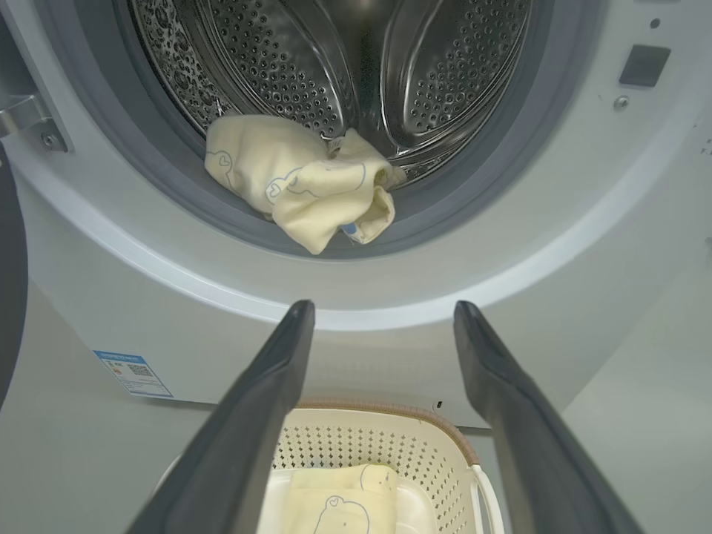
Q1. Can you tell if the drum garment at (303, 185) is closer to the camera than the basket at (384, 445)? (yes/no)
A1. Yes

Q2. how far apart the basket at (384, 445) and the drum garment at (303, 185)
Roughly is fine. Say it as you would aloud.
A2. Thirteen inches

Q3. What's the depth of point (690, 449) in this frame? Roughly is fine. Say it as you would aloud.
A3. Nineteen inches

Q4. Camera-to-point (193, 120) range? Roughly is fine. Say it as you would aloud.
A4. Thirteen inches

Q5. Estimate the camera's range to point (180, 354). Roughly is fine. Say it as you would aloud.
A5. Seventeen inches

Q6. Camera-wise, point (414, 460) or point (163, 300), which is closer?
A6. Point (163, 300)

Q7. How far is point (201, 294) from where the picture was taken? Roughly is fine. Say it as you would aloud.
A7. Fourteen inches

